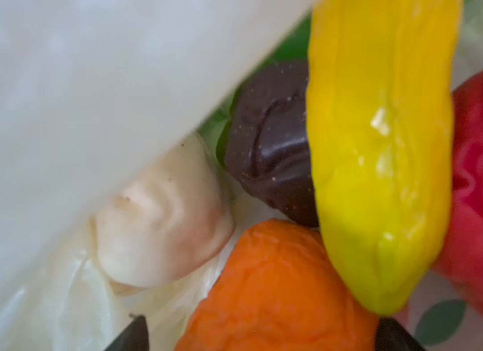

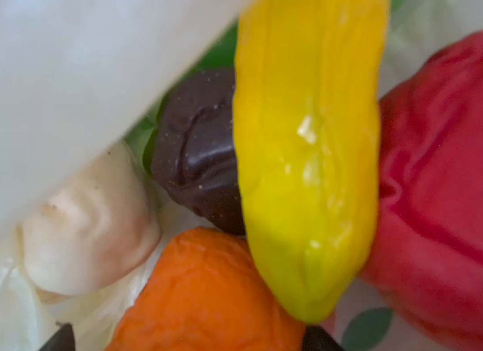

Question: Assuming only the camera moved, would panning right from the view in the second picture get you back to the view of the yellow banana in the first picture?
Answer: No

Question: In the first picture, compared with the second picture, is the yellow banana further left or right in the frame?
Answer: Right

